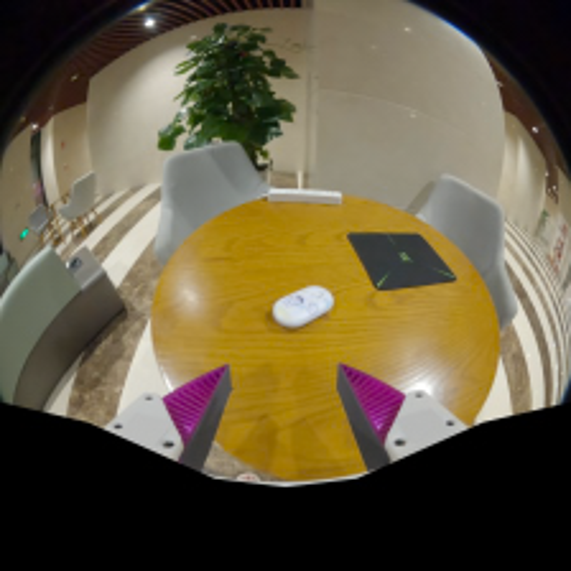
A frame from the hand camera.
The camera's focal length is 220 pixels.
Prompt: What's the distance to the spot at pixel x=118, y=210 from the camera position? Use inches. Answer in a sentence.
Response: Relative to the camera, the spot at pixel x=118, y=210 sits at a depth of 102.0 in.

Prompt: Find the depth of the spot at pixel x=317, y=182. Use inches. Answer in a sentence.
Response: The spot at pixel x=317, y=182 is at a depth of 42.4 in.

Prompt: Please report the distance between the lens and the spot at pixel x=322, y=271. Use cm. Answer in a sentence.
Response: The spot at pixel x=322, y=271 appears at a camera distance of 44.4 cm.

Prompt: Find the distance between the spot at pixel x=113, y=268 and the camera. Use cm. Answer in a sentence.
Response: The camera is separated from the spot at pixel x=113, y=268 by 162.4 cm.

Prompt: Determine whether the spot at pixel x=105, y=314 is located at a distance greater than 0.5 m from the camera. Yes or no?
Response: Yes.

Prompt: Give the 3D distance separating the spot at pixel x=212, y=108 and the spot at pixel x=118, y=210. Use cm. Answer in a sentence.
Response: The real-world distance between the spot at pixel x=212, y=108 and the spot at pixel x=118, y=210 is approximately 258.5 cm.

